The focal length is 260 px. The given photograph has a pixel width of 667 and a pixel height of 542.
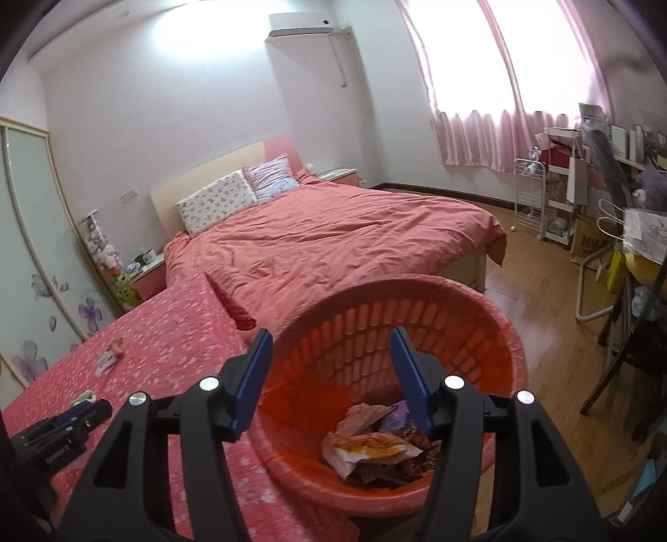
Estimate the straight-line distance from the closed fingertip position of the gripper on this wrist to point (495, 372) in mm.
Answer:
199

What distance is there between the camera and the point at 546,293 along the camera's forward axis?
3.355ft

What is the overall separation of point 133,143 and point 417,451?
9.075 ft

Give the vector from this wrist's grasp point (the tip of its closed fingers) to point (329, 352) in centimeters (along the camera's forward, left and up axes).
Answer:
(23.0, 0.5, -7.7)

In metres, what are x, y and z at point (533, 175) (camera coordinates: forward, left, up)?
(1.263, -1.385, 0.671)

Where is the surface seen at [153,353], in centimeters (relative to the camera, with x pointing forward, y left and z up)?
(30.8, 27.3, -12.3)

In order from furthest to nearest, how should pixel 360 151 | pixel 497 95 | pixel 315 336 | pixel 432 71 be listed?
pixel 360 151
pixel 432 71
pixel 497 95
pixel 315 336

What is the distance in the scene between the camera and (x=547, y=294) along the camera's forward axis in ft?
3.347

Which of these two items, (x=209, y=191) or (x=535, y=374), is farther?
(x=209, y=191)

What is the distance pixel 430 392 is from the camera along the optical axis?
0.239 feet

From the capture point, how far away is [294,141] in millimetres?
2456

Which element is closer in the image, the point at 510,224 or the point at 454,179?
the point at 510,224

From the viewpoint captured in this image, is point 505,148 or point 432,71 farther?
point 432,71

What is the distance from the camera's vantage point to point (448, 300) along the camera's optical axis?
0.289 metres

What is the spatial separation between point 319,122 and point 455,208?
2150mm

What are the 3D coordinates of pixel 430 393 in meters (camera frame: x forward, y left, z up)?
(0.072, -0.032, -0.039)

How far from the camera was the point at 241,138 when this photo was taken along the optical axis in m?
2.157

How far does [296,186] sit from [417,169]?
4.606 ft

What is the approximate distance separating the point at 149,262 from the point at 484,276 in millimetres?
2527

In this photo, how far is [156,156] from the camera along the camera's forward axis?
5.848 ft

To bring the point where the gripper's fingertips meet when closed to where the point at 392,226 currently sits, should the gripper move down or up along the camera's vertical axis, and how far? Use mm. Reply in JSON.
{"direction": "up", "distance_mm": 227}

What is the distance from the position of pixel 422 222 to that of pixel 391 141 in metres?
2.211

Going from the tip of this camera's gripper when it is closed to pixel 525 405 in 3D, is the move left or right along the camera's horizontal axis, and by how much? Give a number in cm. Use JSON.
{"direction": "right", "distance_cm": 6.0}

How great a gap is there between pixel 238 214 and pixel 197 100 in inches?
50.01

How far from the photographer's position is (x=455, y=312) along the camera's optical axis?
285mm

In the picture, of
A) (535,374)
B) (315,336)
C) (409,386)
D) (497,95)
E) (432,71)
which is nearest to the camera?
(409,386)

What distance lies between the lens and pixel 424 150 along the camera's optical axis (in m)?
2.411
